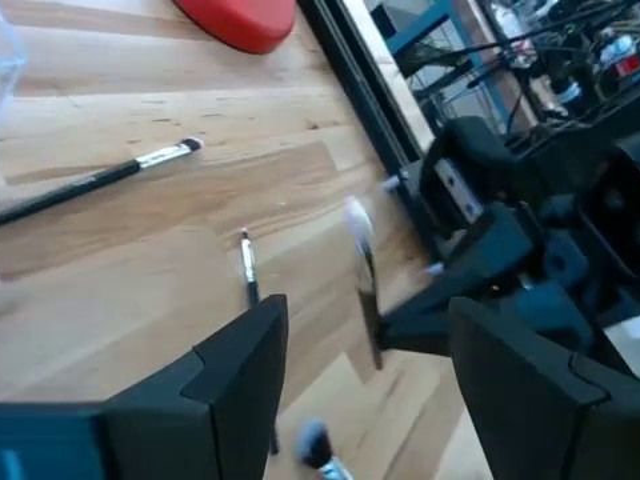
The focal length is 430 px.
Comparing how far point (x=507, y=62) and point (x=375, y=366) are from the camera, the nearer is point (x=375, y=366).
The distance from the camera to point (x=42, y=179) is 9 inches.
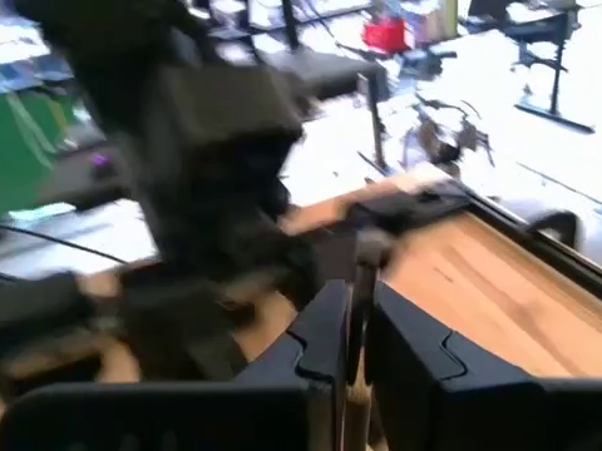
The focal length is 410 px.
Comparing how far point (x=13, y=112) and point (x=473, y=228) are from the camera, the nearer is point (x=473, y=228).
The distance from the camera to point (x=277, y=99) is 6 inches.
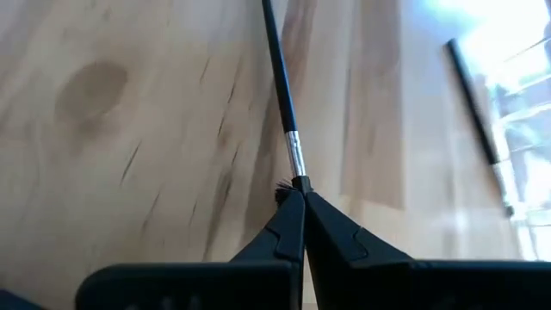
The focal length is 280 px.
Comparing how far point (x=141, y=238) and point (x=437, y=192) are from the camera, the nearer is point (x=141, y=238).
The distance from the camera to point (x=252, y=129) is 5 inches.
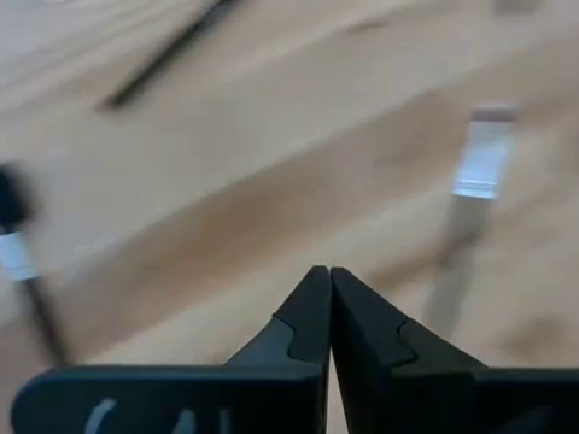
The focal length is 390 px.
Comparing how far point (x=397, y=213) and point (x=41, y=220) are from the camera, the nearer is point (x=41, y=220).
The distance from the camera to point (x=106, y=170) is 7 inches.
